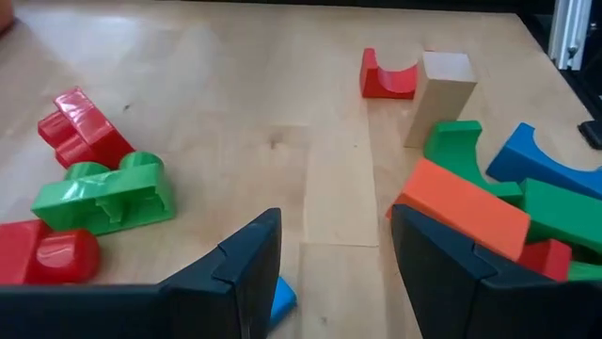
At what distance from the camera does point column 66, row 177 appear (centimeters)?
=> 17.7 cm
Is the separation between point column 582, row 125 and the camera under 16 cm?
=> no
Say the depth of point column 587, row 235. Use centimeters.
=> 15.2 cm
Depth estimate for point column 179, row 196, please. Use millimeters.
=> 199 mm
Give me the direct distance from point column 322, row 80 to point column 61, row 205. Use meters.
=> 0.210 m
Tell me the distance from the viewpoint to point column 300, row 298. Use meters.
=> 0.161 m
